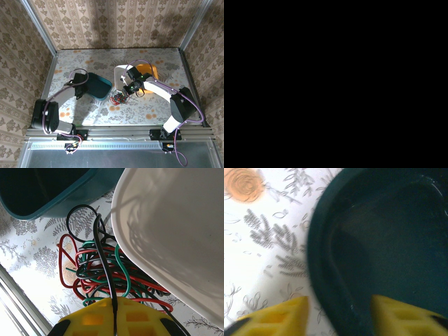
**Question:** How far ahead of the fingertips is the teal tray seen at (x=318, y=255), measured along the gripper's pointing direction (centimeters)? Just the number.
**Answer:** 3.9

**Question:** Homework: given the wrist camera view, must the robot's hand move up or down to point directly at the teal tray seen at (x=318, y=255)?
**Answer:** up

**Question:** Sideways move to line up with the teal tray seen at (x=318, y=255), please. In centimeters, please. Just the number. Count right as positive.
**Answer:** -1.9

